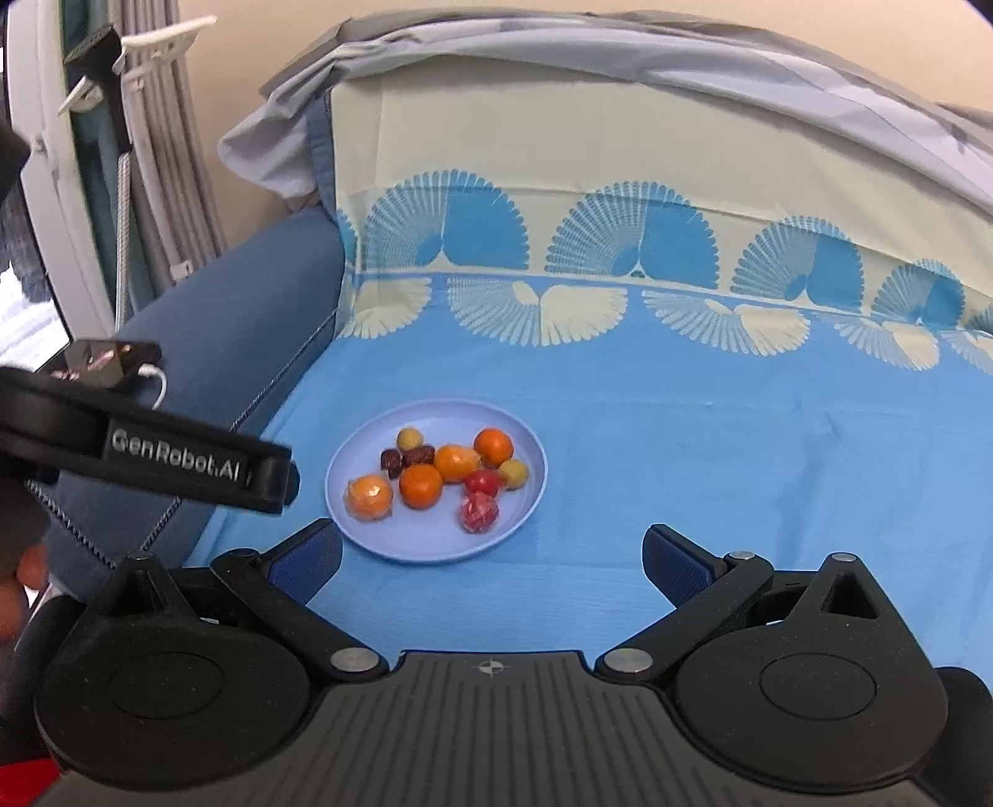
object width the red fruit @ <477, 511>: 0.031 metres.
